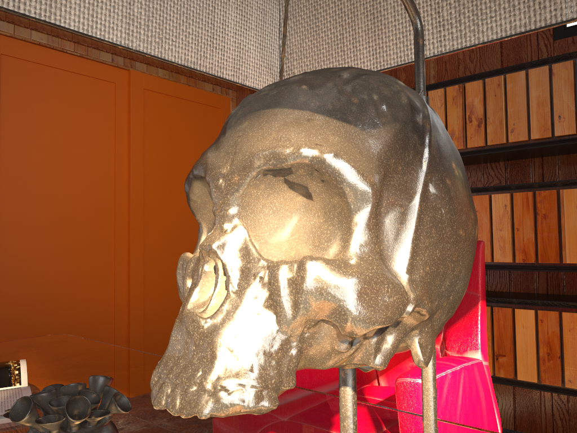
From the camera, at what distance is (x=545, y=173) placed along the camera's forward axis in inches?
96.2

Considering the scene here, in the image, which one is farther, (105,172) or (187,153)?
(187,153)

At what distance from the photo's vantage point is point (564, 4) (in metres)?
0.31

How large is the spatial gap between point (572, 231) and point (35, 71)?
111 inches

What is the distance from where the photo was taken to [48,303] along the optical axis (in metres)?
2.76

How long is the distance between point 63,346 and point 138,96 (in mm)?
2021

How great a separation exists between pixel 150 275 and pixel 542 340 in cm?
227

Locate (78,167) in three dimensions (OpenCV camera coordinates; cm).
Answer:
(-123, -29, 293)

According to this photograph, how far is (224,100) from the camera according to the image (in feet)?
12.4

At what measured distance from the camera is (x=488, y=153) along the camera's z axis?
7.64ft

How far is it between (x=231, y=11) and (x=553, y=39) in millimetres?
2535

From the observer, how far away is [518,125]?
223cm

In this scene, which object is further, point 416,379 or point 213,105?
point 213,105

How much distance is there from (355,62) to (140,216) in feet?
9.71

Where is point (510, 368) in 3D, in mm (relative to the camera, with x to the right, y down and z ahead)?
(986, 675, 2222)

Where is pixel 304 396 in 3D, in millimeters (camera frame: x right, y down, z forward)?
(34, 377, 1051)

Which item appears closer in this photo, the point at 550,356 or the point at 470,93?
the point at 550,356

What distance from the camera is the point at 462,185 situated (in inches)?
9.1

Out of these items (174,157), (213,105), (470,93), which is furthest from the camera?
(213,105)

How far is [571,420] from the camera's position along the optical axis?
234 centimetres

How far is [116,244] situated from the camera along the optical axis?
3084 millimetres

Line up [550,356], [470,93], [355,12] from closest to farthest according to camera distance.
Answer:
[355,12]
[550,356]
[470,93]

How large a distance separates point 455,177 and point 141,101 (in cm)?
326
